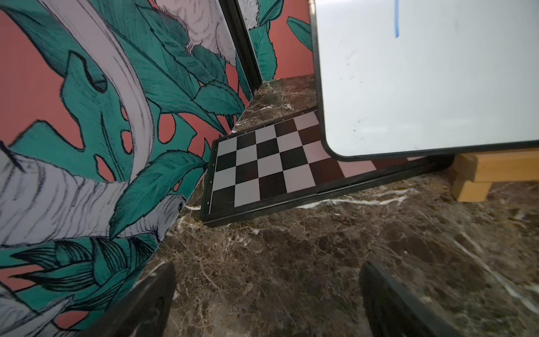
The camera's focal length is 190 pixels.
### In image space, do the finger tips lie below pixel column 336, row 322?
no

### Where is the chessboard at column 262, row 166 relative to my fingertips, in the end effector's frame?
left: 3 mm, down: 27 mm and forward: 156 mm

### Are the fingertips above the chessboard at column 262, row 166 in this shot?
no

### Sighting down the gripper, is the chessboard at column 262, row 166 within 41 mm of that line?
yes

